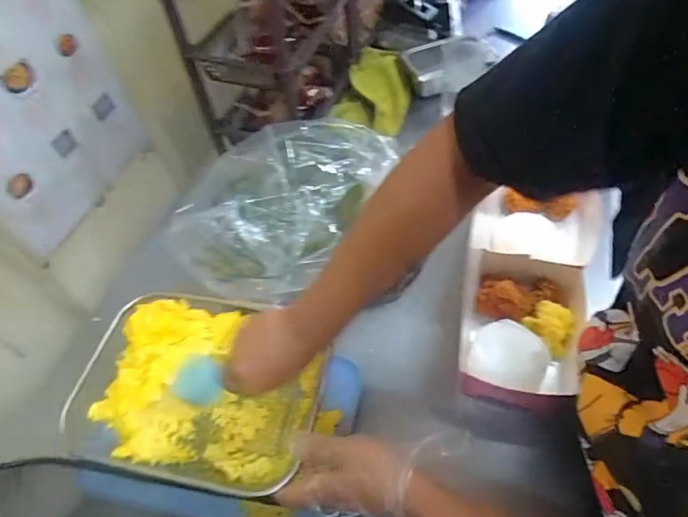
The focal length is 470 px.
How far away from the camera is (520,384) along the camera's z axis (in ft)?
1.663

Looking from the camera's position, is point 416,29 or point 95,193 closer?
point 95,193

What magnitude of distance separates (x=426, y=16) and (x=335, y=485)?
869 millimetres

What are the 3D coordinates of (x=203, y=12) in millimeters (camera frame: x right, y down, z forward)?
(-247, -434, 827)

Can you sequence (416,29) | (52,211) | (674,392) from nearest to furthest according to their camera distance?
(674,392), (52,211), (416,29)

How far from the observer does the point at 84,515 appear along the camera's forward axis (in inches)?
20.51

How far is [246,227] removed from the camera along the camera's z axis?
1.935ft

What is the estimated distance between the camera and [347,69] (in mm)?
879

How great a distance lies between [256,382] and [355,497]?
14.4cm

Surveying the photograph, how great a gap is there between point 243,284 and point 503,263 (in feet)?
1.094

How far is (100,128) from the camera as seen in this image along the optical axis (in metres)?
0.768

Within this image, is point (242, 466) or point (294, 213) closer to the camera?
point (242, 466)

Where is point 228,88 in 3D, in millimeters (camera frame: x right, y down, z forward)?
(-185, -274, 754)

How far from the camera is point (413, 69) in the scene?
843mm

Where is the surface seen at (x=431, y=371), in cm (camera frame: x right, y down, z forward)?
(11.5, 14.8, 60.9)

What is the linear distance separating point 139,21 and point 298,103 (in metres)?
0.330

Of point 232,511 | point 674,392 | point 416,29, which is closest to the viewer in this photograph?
point 674,392

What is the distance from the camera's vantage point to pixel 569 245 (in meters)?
0.691

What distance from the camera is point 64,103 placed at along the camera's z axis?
70.5cm

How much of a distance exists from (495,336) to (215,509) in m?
0.370

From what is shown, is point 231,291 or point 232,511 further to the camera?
point 231,291

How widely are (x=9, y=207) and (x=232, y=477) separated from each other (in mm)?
497

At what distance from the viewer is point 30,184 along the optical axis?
68.1 centimetres
